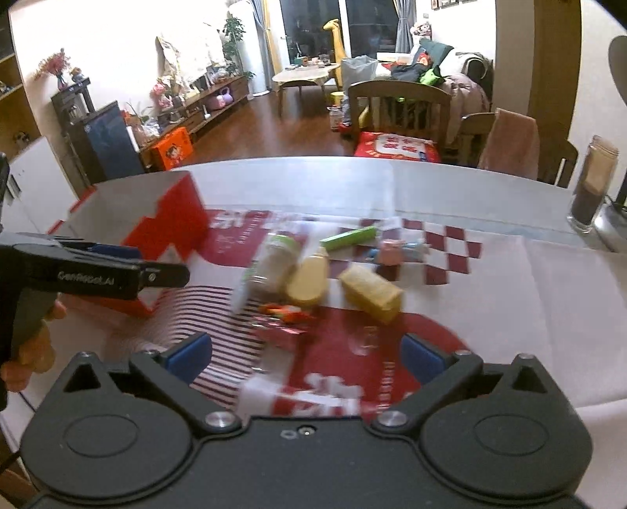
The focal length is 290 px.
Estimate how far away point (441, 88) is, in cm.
138.0
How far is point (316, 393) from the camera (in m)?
0.258
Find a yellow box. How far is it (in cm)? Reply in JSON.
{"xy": [373, 294], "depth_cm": 29.0}
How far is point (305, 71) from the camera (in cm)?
295.9
